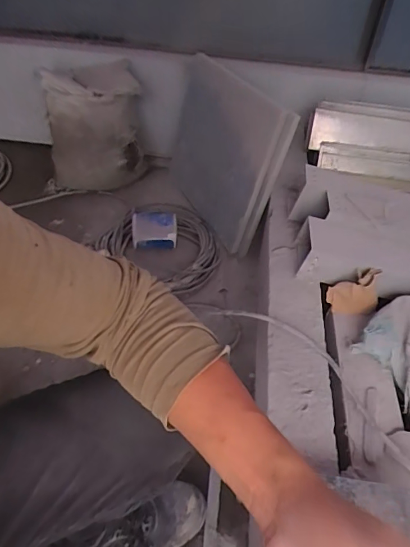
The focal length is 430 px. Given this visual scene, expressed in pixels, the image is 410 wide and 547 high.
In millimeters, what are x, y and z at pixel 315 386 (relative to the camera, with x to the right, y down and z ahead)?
(192, 195, 745)

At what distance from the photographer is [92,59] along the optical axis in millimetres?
1231

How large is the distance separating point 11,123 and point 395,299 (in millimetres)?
1287

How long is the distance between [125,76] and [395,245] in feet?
2.860

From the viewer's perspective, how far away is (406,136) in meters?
1.207

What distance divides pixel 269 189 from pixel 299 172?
16.4 centimetres

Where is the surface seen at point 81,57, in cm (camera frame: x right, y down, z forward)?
(-35.3, -61.5, 122.8)

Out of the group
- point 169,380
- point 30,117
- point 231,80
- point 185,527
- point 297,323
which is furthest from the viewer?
point 30,117

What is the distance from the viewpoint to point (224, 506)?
2.563 feet

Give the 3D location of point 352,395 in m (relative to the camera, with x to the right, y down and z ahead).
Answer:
(0.260, 0.216, 0.761)

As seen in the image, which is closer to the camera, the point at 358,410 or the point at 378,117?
the point at 358,410

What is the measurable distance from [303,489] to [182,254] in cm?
103.6

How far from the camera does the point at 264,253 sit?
1011 mm

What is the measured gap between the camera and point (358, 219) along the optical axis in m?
0.945

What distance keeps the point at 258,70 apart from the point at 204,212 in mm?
462

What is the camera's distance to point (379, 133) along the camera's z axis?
1220 millimetres

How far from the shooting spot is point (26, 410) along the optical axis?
419 mm

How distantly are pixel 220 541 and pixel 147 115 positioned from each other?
1144 millimetres

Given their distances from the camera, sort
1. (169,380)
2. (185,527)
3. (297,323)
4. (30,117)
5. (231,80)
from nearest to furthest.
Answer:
1. (169,380)
2. (185,527)
3. (297,323)
4. (231,80)
5. (30,117)

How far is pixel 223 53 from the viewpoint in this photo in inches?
46.84

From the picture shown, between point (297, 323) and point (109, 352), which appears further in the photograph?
point (297, 323)

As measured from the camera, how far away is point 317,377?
756 mm

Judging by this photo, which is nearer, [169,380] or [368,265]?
[169,380]
